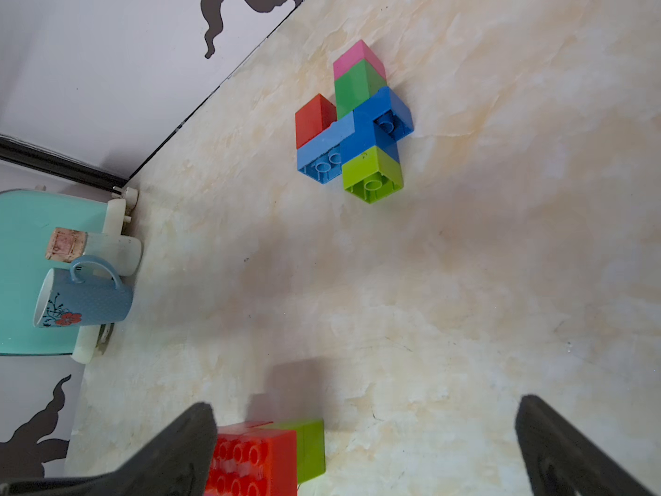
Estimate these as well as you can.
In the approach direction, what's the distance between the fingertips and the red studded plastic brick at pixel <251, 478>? around 4.0 centimeters
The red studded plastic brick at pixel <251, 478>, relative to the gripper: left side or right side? left
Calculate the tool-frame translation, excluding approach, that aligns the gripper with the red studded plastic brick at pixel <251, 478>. left by 6.6 centimeters, down by 10.5 centimeters
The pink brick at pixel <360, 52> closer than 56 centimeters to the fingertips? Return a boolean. true
